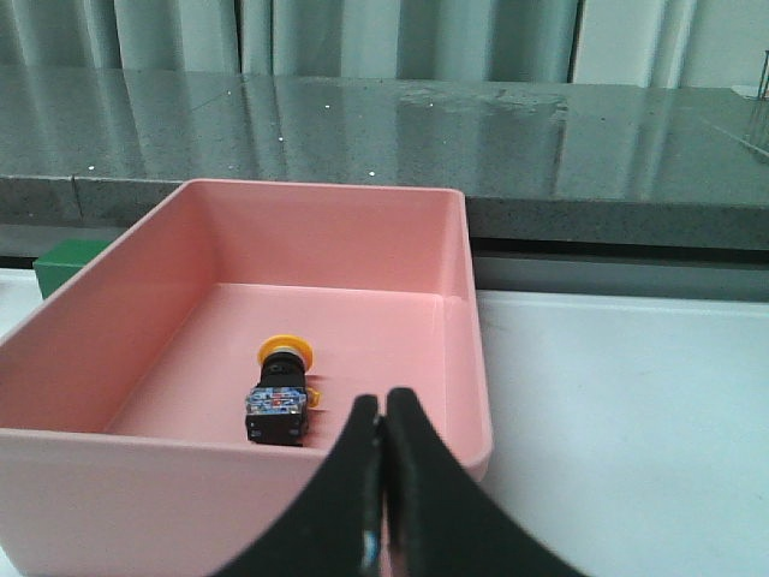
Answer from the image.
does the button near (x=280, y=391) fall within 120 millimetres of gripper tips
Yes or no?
no

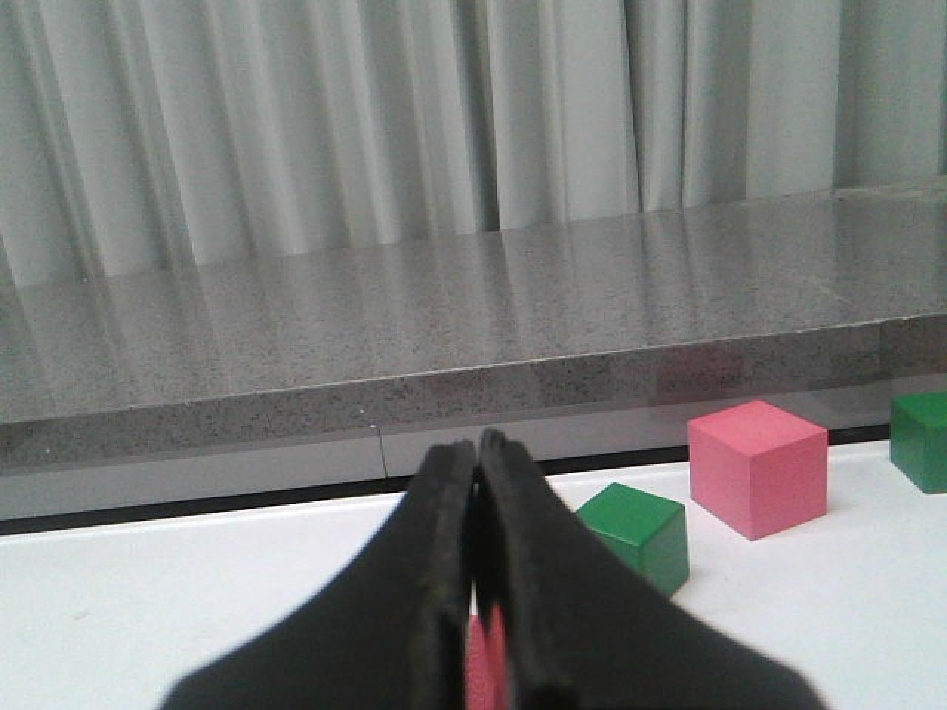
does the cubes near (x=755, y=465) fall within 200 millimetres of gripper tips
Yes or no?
no

